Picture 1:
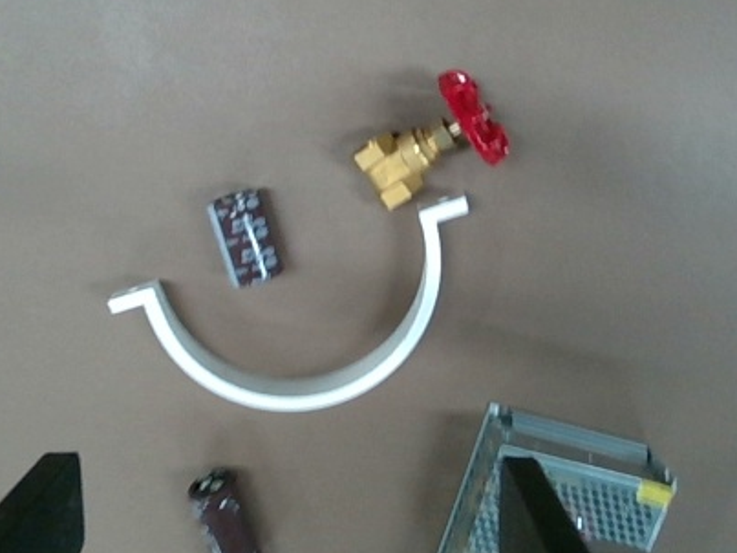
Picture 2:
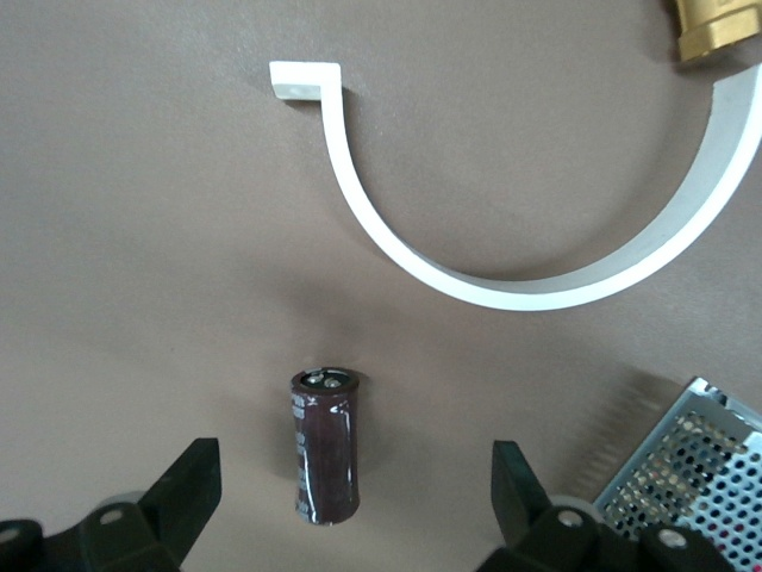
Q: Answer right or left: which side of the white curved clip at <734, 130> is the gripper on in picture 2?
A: left
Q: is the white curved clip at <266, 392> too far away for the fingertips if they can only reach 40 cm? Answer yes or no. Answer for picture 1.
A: No.
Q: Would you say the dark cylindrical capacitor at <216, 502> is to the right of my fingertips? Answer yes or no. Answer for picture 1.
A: No.
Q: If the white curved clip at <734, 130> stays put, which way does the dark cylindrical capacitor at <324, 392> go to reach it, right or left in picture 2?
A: right
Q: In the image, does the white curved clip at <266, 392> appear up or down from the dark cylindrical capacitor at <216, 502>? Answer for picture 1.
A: up
